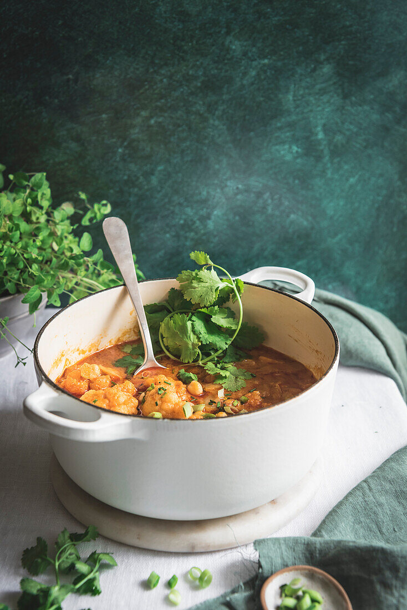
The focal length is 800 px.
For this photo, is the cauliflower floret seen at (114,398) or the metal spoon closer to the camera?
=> The cauliflower floret
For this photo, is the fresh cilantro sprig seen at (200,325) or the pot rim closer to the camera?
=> The pot rim
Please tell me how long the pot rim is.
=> 22.2 cm
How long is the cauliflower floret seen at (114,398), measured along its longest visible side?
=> 4.4 cm
